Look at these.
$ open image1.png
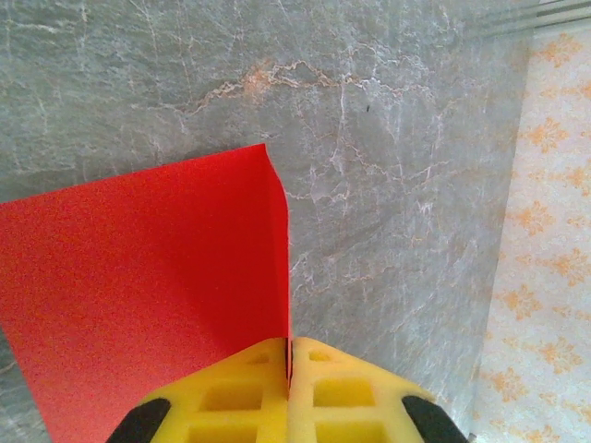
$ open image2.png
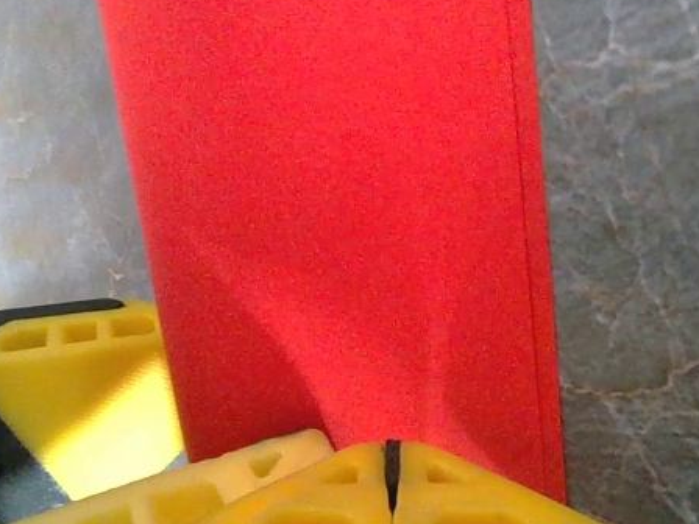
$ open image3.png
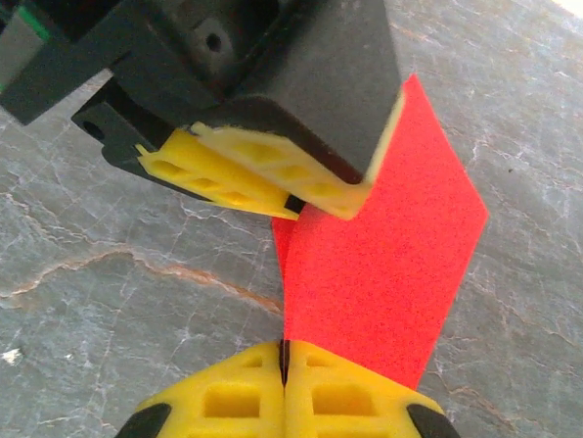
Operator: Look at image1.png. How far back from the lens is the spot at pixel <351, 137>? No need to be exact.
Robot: 200 millimetres
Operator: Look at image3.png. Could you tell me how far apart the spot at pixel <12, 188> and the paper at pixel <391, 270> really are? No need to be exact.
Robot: 175 millimetres
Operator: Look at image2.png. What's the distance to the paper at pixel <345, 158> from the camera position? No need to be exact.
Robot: 103 millimetres
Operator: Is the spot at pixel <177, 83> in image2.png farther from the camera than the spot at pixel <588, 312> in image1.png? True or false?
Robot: false
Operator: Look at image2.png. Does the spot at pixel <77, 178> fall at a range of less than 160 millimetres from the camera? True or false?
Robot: false
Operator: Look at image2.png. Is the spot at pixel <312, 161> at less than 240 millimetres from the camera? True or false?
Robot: true
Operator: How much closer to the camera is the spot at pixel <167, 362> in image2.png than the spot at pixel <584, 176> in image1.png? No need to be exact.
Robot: 420 millimetres
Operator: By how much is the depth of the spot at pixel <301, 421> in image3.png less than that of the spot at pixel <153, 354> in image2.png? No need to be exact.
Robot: 92 millimetres
